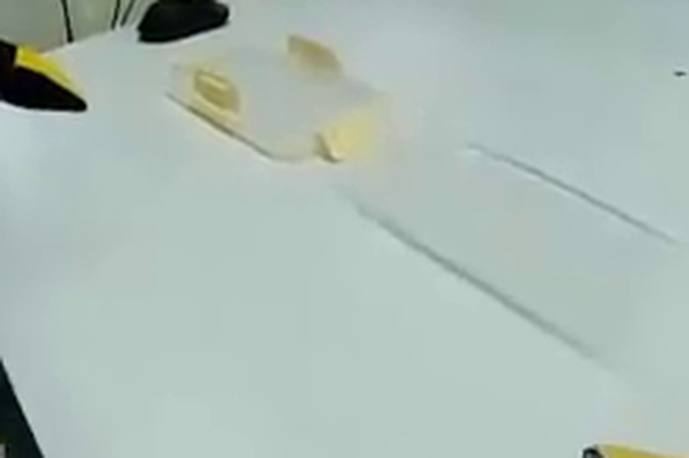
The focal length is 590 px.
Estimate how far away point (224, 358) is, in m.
0.248
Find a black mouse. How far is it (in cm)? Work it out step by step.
Location: (171, 20)
Edge pixels: (140, 19), (224, 19)
Span in pixels = 224 − 140 = 84 px
Physical span ≈ 8.9 cm
Distance from the camera = focal length × physical span ÷ span in pixels = 590 × 8.9 ÷ 84 = 62.5 cm
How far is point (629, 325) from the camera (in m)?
0.236
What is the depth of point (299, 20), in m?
0.611
